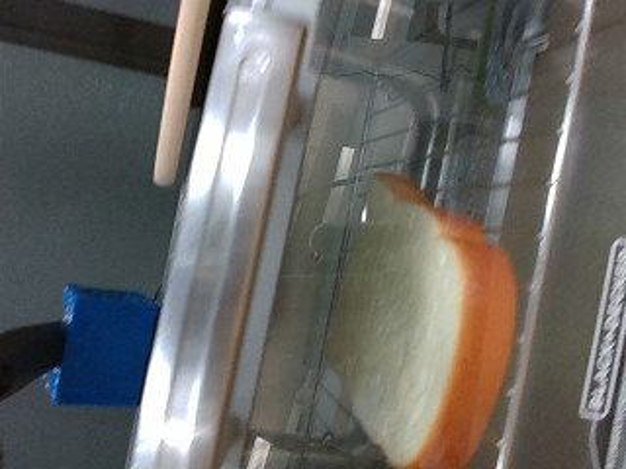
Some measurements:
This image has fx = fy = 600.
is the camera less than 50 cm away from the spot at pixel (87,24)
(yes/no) yes
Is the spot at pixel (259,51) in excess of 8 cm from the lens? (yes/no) yes
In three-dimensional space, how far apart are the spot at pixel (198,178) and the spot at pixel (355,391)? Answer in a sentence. It comes to 16.9 cm.
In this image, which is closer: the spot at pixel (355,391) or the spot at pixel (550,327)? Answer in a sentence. I'd say the spot at pixel (550,327).
